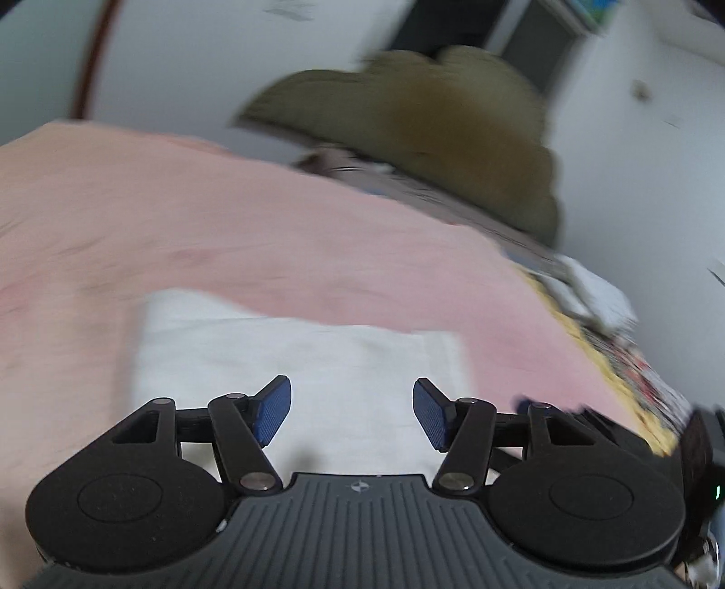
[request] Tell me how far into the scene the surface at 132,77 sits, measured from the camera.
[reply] 35.9 inches.
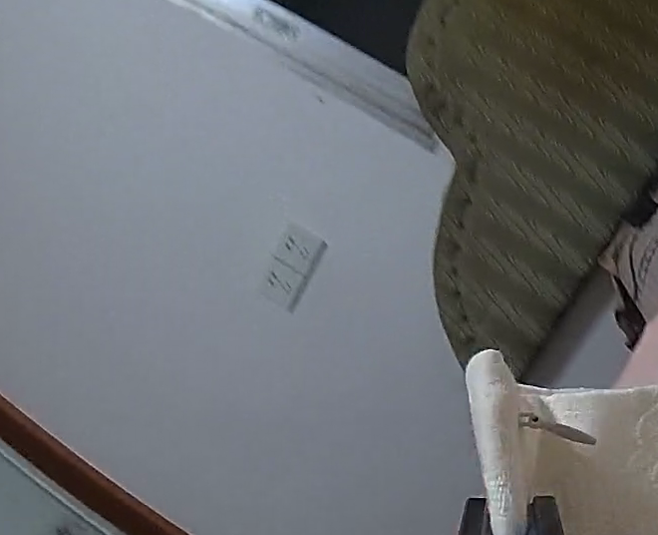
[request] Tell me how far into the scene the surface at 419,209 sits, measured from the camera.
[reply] 57.2 inches.
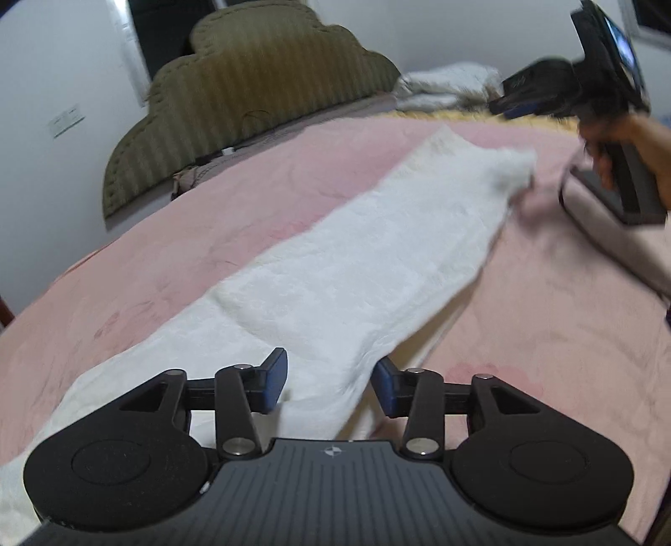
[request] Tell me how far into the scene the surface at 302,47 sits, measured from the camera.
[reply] 52.0 inches.
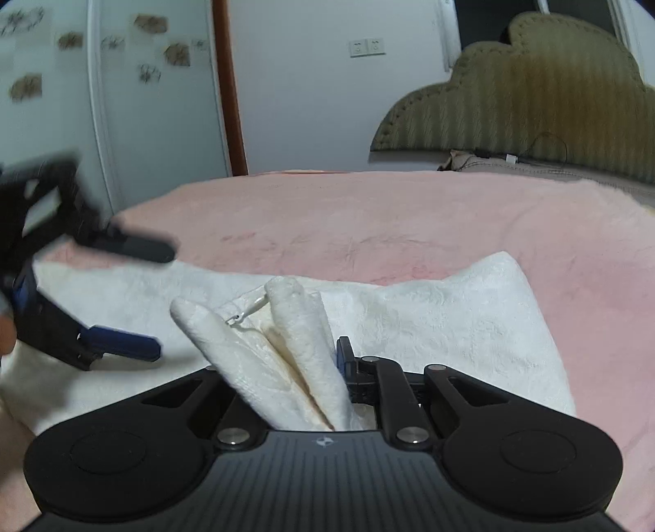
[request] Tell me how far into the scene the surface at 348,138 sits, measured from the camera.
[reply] 53.2 inches.
